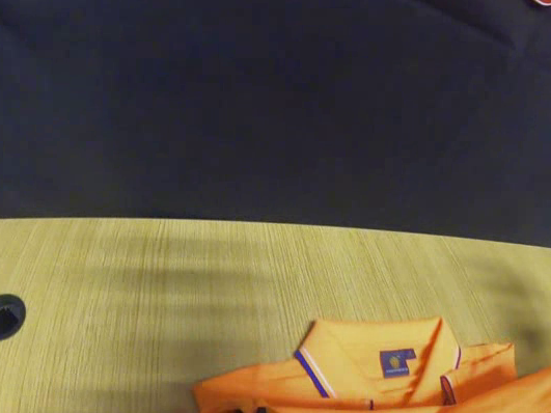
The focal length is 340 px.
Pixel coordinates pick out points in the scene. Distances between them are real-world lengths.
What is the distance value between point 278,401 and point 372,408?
0.275ft

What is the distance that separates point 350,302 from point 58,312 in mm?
294

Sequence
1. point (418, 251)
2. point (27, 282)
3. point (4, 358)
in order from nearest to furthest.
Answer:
1. point (4, 358)
2. point (27, 282)
3. point (418, 251)

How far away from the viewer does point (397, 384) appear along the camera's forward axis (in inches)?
9.65

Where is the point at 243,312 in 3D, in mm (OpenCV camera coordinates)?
(-30, 112, 292)

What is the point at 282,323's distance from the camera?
0.29 meters

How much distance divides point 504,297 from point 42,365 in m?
0.55

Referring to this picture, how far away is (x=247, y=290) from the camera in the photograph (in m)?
0.31

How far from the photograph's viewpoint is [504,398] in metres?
0.21

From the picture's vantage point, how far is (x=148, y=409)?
0.648 feet

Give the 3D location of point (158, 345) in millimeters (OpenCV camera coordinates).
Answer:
(-101, 132, 248)

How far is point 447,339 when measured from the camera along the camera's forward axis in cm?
28.5

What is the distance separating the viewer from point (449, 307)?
1.110ft

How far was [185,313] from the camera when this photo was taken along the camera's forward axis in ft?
0.92

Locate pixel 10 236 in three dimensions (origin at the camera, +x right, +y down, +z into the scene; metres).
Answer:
(-0.317, 0.021, 0.308)

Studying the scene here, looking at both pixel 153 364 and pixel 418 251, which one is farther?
pixel 418 251

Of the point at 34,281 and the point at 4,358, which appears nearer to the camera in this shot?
the point at 4,358

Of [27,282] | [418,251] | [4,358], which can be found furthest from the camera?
[418,251]

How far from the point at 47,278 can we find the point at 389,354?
35.6 centimetres

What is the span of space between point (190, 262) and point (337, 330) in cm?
16.7

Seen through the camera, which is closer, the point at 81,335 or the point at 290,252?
the point at 81,335

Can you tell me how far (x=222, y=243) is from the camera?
1.161 ft

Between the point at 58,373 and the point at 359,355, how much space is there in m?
0.27
